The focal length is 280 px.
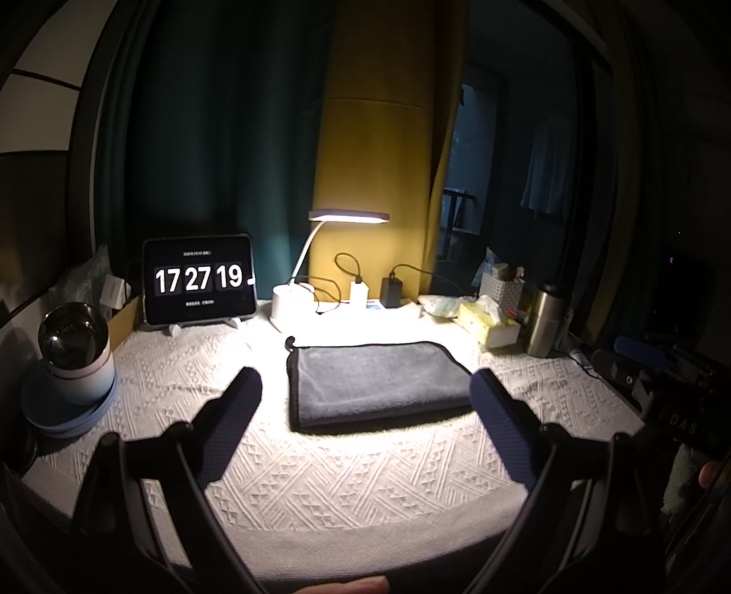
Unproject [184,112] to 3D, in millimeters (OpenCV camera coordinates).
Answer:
(-398, -406, 425)

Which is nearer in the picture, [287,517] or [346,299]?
[287,517]

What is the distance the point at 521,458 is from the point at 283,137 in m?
0.650

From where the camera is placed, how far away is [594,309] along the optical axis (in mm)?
974

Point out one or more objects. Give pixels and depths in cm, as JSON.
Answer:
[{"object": "tabletop", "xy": [347, 485], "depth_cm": 26.3}]

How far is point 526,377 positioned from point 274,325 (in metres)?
0.537

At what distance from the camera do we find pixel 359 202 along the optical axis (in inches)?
23.94

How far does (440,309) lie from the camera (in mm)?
665

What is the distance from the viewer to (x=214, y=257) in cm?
54.3

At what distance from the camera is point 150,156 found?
1.421 feet

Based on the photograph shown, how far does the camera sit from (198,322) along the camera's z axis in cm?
51.1

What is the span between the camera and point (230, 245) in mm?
566

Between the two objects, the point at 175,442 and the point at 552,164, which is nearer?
the point at 175,442

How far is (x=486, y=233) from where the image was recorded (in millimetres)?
2390

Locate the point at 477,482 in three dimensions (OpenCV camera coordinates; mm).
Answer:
(139, 230, 267)

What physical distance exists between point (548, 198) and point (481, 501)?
2.064 m

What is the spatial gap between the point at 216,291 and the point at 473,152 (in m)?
2.621

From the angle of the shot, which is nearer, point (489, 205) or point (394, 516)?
point (394, 516)
